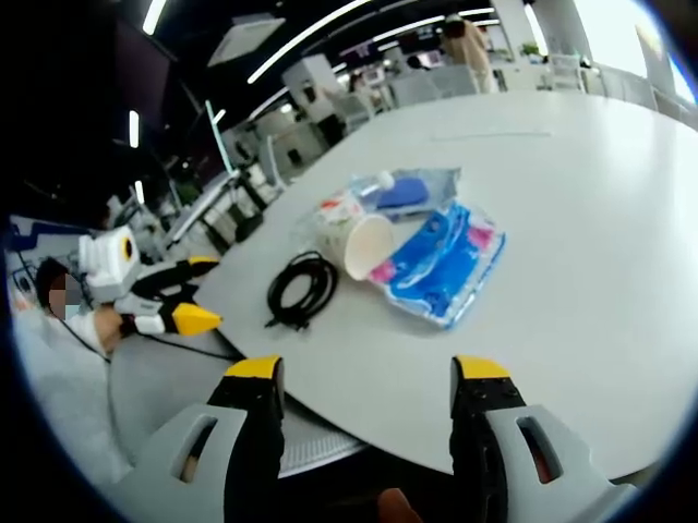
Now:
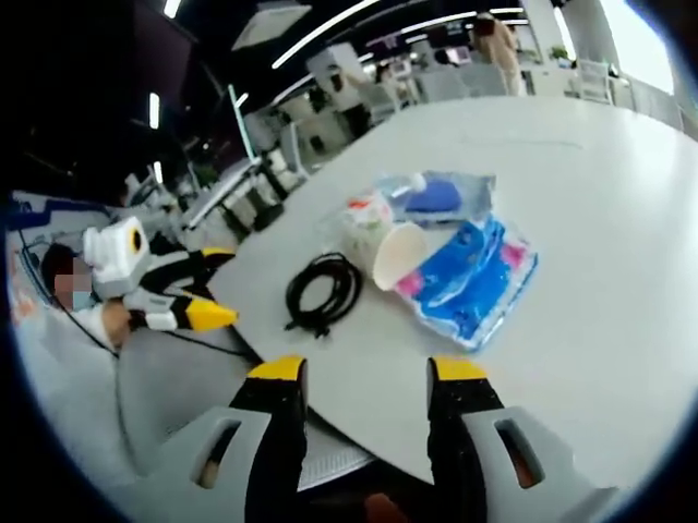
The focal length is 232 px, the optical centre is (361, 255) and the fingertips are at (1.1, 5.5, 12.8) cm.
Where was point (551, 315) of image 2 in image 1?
[523, 288]
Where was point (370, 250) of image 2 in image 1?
[340, 244]
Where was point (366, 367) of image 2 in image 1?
[345, 354]
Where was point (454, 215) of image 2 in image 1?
[421, 206]
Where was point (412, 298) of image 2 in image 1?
[384, 283]
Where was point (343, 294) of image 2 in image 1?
[320, 289]
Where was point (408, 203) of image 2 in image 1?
[378, 200]
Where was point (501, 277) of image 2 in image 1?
[468, 257]
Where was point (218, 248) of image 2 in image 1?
[203, 257]
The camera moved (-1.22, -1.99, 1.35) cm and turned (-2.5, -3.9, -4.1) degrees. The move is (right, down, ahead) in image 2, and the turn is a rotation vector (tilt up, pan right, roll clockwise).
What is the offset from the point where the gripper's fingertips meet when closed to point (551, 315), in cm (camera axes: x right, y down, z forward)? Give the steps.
Same point in image 1: (523, 288)
Lens distortion: too large to triangulate
Depth by eye: about 15.0 cm
Right of the camera: about 17.0 cm
Down from the camera: about 5.4 cm
Offset = (right, down, depth) - fingertips = (17.0, 5.4, 15.0) - (1.1, 5.5, 12.8) = (15.9, -0.1, 2.2) cm
If I closed now, would that point be between the fingertips? no
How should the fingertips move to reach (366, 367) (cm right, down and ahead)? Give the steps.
Same point in image 1: (345, 354)
Lens distortion: too large to triangulate
Depth by eye: about 19.9 cm
Right of the camera: about 0.5 cm
Down from the camera: about 10.6 cm
Offset = (right, down, depth) - fingertips = (0.5, 10.6, 19.9) - (1.1, 5.5, 12.8) = (-0.6, 5.1, 7.1) cm
If I closed now, would that point be between the fingertips? no
